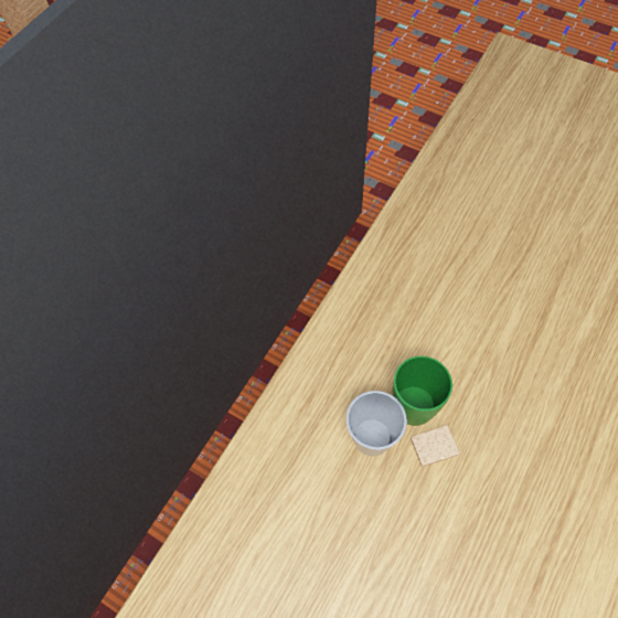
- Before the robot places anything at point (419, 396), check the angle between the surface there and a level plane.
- ~1°
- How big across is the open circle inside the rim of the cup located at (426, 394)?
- ~0.075 m
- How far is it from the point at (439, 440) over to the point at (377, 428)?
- ~0.092 m
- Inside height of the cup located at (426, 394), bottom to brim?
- ~0.100 m
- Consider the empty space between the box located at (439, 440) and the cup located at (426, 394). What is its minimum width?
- ~0.012 m
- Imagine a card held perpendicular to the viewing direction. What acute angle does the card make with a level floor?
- ~27°
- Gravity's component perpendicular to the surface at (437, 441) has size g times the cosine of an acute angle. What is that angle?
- ~0°
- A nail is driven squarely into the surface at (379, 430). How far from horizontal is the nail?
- ~89°
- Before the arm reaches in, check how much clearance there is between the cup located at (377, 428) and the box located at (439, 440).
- ~0.026 m
